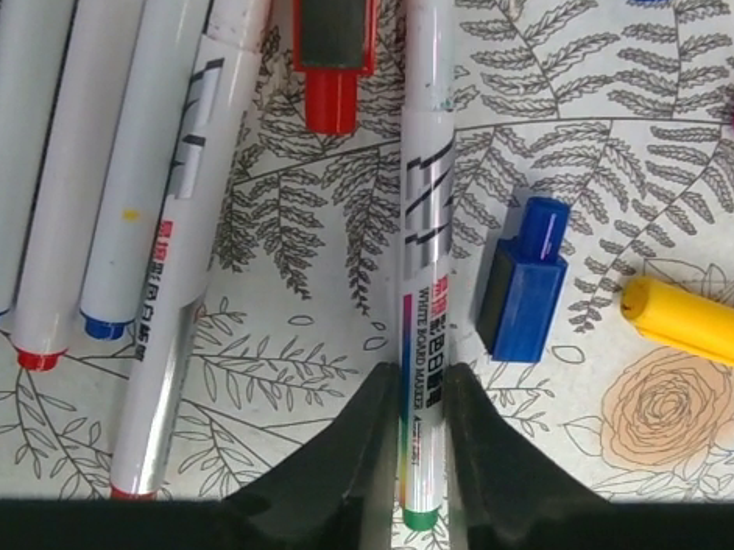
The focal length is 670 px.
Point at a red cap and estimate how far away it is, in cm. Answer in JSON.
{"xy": [331, 5], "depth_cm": 10.5}
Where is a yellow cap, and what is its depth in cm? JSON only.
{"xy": [705, 320], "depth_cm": 15.0}
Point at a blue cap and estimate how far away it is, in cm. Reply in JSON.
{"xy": [525, 279], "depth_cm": 13.2}
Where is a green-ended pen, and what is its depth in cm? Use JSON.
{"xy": [427, 192], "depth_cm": 12.5}
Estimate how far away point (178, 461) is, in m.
0.15
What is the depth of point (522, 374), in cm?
15.8
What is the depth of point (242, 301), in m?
0.14
